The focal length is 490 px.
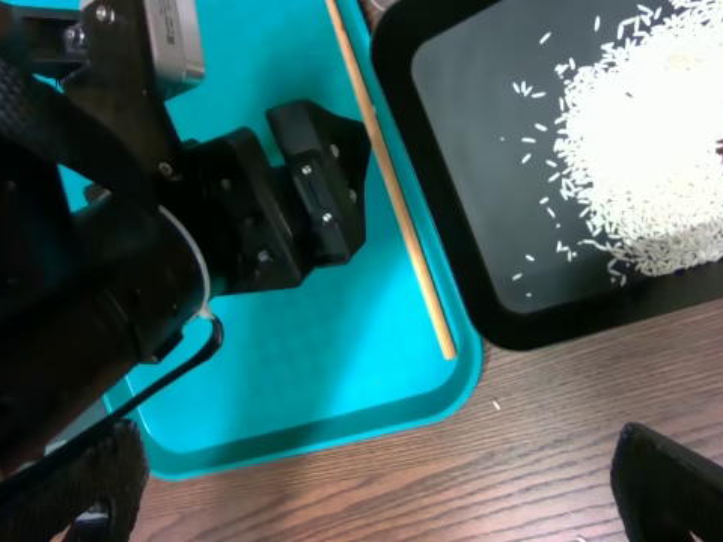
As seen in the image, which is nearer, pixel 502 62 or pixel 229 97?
pixel 502 62

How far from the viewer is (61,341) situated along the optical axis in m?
0.14

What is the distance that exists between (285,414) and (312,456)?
0.04 metres

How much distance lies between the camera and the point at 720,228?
0.766 ft

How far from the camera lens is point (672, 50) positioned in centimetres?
23.0

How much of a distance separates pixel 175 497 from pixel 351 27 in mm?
380

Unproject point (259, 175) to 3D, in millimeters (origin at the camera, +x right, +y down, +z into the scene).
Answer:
(-38, -36, 186)

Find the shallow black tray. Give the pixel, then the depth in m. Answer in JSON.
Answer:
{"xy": [503, 325], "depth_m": 0.278}

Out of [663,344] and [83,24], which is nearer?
[83,24]

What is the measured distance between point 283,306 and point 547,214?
17.9 cm

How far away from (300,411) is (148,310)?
20.4cm

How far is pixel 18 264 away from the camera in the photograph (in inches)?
4.76

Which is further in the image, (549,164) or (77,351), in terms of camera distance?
(549,164)

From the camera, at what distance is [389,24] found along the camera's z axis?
25.2 cm

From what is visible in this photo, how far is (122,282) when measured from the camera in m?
0.15

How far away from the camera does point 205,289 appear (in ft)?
0.61

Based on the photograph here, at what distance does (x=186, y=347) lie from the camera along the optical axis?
1.223 feet

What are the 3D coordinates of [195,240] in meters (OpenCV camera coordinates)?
(-0.062, -0.011, 0.183)
